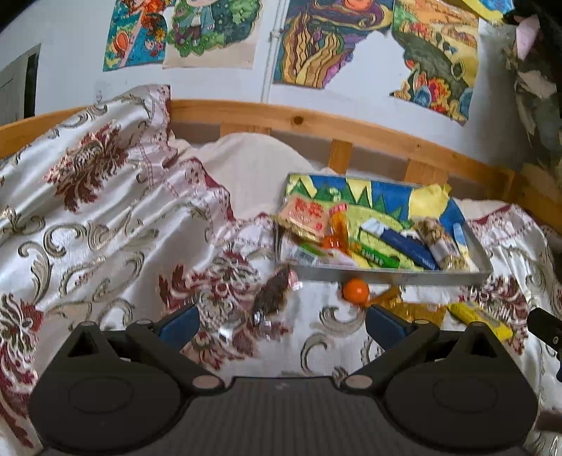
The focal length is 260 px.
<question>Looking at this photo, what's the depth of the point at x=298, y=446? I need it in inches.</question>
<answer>1.6 in.</answer>
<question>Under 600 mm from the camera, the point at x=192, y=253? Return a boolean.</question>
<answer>True</answer>
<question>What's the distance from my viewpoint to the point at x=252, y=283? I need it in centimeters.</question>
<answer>31.5 cm.</answer>
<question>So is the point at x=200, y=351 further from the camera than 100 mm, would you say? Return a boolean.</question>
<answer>True</answer>
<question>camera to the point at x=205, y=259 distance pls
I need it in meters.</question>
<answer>0.342 m.</answer>
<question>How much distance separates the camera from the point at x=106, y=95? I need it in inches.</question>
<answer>22.5 in.</answer>
